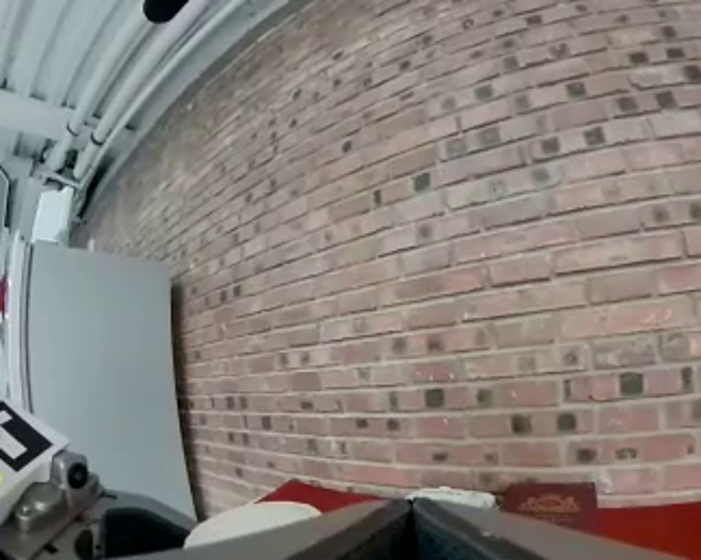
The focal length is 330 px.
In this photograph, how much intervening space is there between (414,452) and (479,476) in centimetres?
14.9

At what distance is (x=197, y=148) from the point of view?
54.10 inches

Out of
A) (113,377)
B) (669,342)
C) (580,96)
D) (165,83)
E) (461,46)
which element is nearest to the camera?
(669,342)

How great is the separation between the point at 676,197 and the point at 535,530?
65.3 cm

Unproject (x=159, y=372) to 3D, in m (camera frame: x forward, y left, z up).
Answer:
(1.082, 0.690, -0.302)

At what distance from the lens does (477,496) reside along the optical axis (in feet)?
1.515

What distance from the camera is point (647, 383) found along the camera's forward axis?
15.25 inches

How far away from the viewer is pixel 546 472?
1.503 feet

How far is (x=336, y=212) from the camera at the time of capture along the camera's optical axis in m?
0.840

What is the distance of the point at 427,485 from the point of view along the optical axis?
1.930ft

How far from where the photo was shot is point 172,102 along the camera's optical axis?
5.607 ft

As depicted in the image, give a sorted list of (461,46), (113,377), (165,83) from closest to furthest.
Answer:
(461,46) < (113,377) < (165,83)

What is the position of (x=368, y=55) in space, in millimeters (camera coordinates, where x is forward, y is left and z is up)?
(872, -31, 641)

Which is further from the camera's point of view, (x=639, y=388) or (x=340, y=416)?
(x=340, y=416)

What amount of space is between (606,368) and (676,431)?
0.560ft

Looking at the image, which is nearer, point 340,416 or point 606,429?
point 606,429

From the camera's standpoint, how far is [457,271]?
0.630 m

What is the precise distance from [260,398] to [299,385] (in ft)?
0.564

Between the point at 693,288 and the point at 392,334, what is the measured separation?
23.13 inches

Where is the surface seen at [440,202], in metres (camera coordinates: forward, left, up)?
(0.677, -0.184, 0.169)

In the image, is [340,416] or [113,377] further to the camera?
[113,377]

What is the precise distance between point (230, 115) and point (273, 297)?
802 mm

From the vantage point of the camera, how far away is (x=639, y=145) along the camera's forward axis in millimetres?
454
